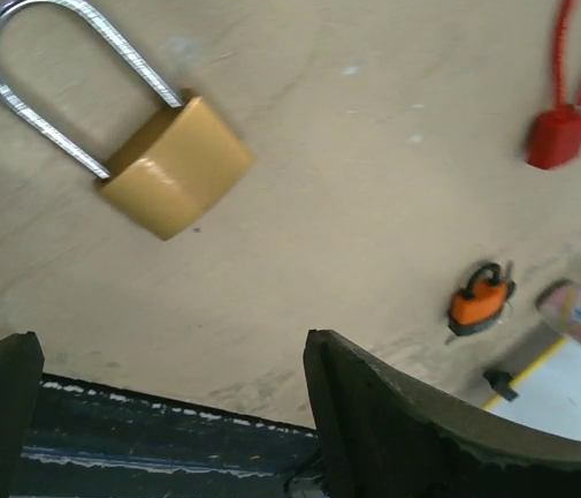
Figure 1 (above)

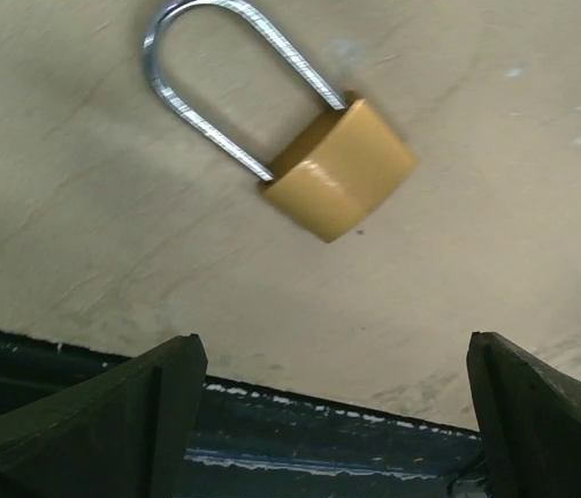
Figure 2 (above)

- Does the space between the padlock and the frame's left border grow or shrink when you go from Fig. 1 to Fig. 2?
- Grow.
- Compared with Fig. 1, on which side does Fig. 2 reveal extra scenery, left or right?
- Left.
